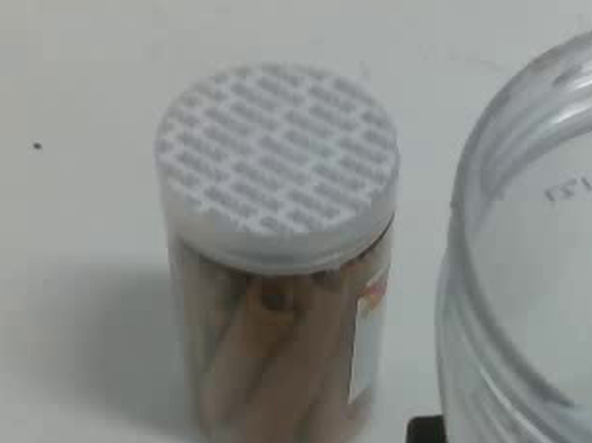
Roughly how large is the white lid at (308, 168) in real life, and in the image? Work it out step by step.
True span: about 6.1 cm
Edges: (159, 168), (397, 168)
Span in pixels = 397 - 159 = 238 px
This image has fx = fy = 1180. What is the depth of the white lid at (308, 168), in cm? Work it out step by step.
Distance = focal length * true span / span in pixels = 1180 * 6.1 / 238 = 30.2 cm
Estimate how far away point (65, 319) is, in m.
0.413
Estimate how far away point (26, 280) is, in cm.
42.1
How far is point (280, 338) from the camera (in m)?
0.330
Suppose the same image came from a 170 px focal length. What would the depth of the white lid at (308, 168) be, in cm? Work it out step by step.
Distance = focal length * true span / span in pixels = 170 * 6.1 / 238 = 4.4 cm
